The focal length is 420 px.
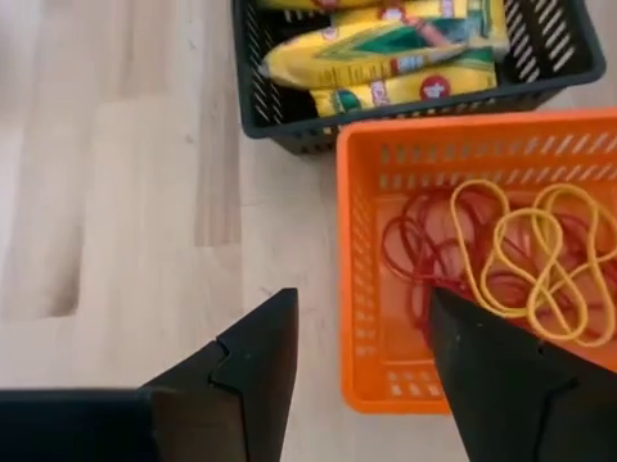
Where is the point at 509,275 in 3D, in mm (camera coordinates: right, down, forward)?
(98, 22, 199)

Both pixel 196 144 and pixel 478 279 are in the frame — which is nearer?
pixel 478 279

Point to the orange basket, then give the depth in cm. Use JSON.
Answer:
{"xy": [526, 244], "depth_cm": 20.2}

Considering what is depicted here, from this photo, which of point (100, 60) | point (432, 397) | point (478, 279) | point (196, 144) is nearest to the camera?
point (432, 397)

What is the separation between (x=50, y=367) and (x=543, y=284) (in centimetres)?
25.3

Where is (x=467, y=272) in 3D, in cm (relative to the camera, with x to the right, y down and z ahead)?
(7.5, 2.0, 19.3)

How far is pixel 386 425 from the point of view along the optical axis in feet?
0.634

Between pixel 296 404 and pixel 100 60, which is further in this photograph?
pixel 100 60

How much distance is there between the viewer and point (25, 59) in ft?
0.929

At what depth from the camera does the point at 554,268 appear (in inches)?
7.60

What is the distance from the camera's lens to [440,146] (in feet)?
0.590

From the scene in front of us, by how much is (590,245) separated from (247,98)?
17.3 centimetres

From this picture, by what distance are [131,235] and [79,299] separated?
0.045 meters

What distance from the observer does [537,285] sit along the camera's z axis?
18.2 cm

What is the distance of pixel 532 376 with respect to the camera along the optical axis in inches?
2.41

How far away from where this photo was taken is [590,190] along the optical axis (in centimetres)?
20.4

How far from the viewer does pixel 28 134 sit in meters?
0.267

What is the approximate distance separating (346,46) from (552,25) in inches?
3.83
